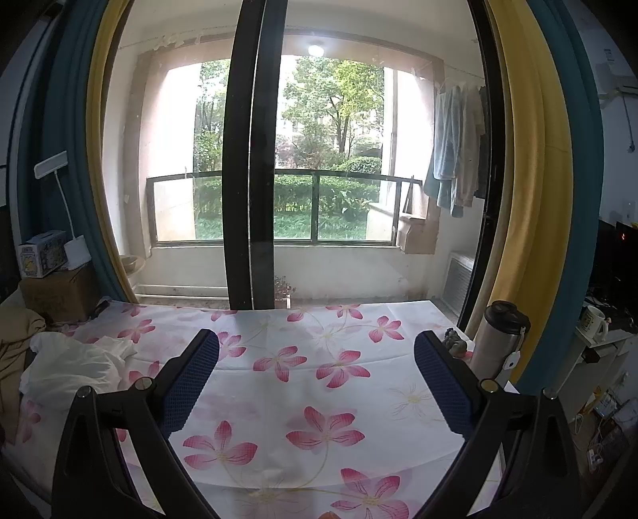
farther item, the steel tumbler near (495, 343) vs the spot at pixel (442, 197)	The spot at pixel (442, 197).
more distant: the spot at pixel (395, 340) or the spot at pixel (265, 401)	The spot at pixel (395, 340).
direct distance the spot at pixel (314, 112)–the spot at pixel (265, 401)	70.2 centimeters.
